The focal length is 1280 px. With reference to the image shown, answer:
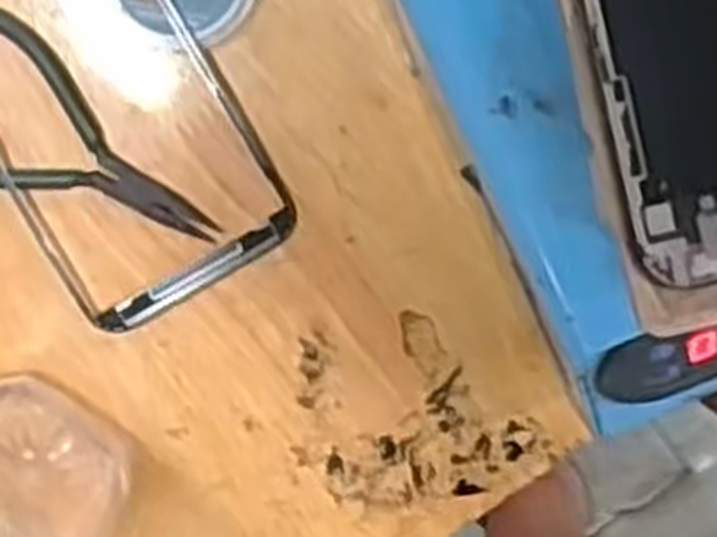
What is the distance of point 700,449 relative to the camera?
47.82 inches

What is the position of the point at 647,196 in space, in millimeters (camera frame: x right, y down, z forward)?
(58, -15, 277)

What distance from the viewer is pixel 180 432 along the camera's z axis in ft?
1.397

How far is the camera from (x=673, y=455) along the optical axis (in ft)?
3.989

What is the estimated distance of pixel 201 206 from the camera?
16.11 inches

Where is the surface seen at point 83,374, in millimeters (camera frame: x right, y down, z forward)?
(-91, 35, 418)

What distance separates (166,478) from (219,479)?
1.8 cm

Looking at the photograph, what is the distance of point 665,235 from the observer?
278 millimetres

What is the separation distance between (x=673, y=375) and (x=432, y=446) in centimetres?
9.2

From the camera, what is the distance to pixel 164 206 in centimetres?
40.8

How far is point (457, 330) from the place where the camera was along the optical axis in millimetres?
424

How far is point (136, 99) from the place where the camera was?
1.308 feet

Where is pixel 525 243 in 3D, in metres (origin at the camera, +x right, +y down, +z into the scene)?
(0.042, -0.007, 0.345)

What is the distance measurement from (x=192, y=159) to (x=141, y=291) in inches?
1.81

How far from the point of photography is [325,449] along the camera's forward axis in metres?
0.429

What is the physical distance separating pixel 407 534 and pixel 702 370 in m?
0.118

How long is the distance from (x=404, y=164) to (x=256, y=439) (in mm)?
102
